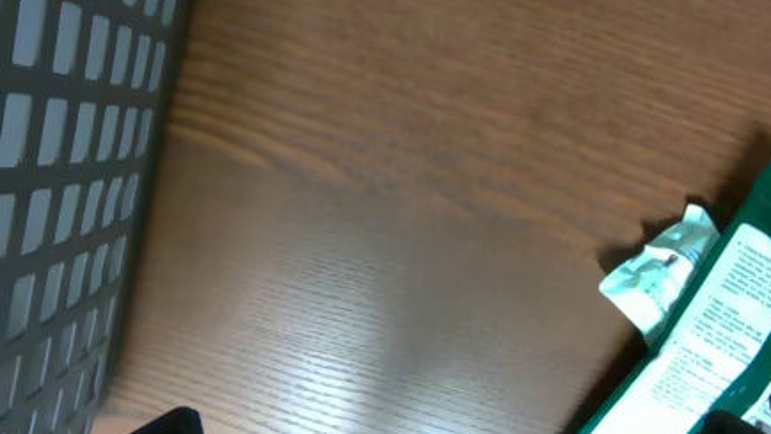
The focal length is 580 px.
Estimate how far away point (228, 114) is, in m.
0.362
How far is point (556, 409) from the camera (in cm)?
39.6
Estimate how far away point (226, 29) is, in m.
0.355
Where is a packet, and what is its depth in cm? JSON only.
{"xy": [643, 287], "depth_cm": 35.9}
